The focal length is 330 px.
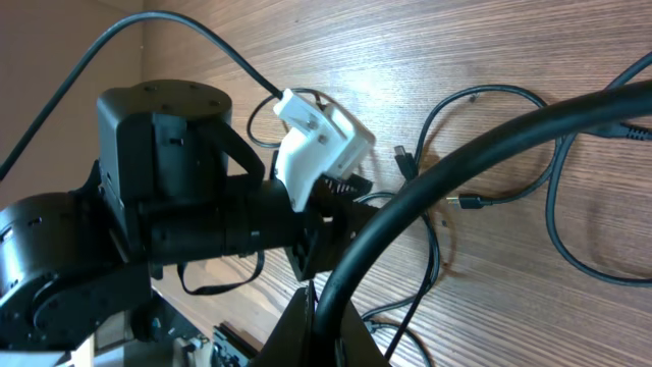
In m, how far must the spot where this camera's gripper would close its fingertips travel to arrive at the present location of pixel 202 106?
0.144

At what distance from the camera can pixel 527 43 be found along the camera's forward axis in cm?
27.7

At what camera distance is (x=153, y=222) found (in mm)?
206

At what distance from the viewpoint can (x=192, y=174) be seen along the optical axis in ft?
0.647

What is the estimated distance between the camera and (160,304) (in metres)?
2.005

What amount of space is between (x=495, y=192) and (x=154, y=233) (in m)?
0.280

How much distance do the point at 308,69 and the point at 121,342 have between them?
257.5cm

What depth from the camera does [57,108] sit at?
70.8 cm

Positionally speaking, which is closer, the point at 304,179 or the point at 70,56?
the point at 304,179

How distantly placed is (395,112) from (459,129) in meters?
0.074

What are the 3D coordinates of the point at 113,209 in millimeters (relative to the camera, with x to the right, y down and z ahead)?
(-126, 16, 197)

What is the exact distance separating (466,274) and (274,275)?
0.971 feet

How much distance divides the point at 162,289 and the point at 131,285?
71.1 cm

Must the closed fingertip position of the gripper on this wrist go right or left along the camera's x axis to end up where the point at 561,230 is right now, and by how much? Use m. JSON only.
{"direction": "right", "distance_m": 0.196}

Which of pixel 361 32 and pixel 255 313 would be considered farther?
pixel 255 313

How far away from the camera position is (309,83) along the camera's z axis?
1.464ft

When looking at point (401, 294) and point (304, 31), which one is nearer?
point (401, 294)

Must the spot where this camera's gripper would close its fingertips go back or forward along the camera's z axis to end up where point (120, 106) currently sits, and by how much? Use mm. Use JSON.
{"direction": "forward", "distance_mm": 76}

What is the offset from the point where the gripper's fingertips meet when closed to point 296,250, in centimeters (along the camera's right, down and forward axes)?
(-2.0, 1.9, 17.1)

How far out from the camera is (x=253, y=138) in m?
0.531

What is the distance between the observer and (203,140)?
191 millimetres

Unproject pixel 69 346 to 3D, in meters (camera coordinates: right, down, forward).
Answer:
(-0.144, 0.093, 0.186)

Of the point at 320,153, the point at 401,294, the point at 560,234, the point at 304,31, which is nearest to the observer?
the point at 320,153

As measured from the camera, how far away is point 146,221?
0.203 m

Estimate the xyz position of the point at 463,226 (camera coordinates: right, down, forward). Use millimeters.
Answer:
(137, 43, 320)

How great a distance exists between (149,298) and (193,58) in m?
0.568

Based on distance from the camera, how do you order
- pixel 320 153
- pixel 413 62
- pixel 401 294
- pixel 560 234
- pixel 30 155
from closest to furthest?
pixel 320 153 < pixel 560 234 < pixel 413 62 < pixel 401 294 < pixel 30 155
